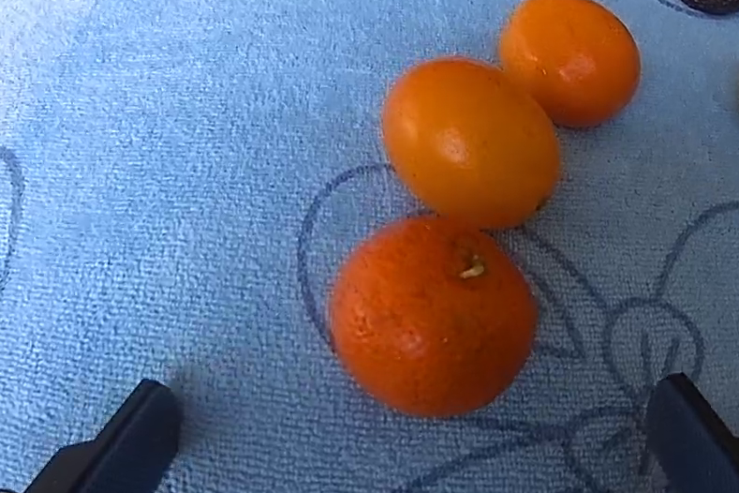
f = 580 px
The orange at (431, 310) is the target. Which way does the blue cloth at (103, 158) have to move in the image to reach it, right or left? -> right
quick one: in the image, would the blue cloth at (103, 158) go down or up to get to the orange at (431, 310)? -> down
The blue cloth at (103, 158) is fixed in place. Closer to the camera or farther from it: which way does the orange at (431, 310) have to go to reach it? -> farther
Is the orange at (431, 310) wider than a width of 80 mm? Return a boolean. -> false
